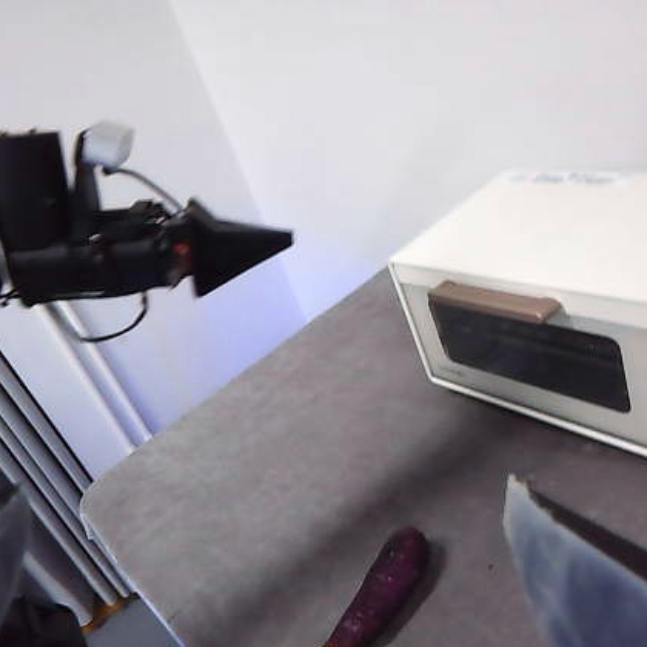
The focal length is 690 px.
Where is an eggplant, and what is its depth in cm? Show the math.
Position in the image: (393, 576)
Opposite edges: (354, 598), (390, 621)
Apparent span = √((390 − 354)² + (621 − 598)²) = 43 px
True span ≈ 3.7 cm
Distance from the camera = focal length × true span / apparent span = 690 × 3.7 / 43 = 59.4 cm
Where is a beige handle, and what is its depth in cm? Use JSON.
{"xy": [502, 304], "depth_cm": 63.1}
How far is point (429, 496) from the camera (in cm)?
73.4
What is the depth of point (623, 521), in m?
0.621
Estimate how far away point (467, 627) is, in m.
0.596
